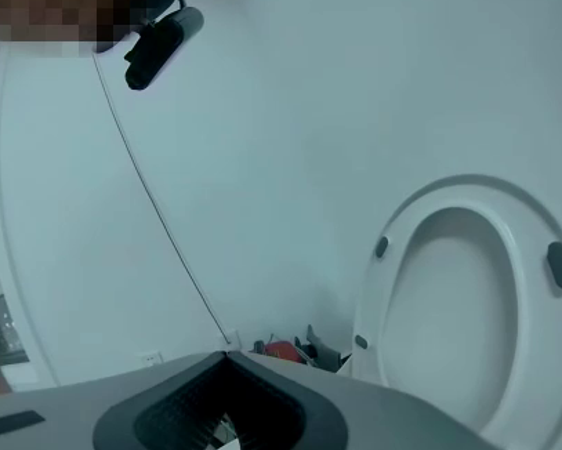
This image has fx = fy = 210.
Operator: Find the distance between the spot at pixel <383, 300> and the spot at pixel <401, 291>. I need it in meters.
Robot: 0.034 meters.
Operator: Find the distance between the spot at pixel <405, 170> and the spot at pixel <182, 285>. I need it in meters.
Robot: 0.830 meters.
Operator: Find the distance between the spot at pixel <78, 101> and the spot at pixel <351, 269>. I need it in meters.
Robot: 1.438 meters.
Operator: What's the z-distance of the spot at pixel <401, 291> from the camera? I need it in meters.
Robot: 0.325 meters.
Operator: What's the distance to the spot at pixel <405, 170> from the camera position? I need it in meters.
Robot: 0.589 meters.
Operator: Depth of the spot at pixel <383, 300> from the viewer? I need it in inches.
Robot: 13.5 inches.
